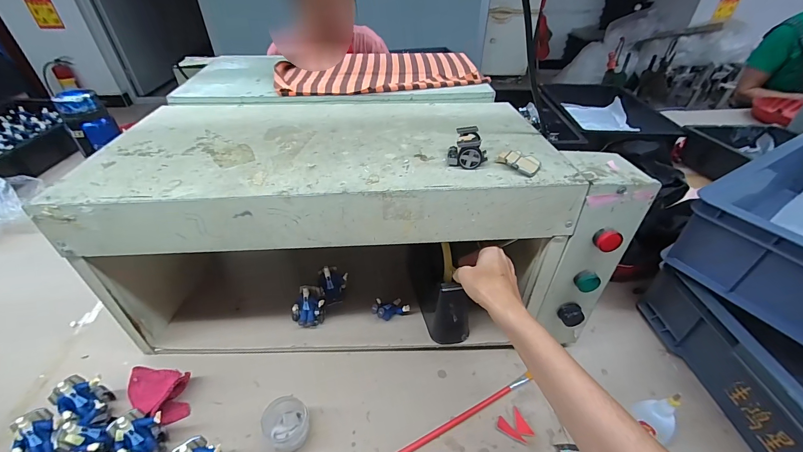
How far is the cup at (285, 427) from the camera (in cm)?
42.5
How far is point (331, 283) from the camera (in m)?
0.548
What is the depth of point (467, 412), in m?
0.441
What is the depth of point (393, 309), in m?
0.531
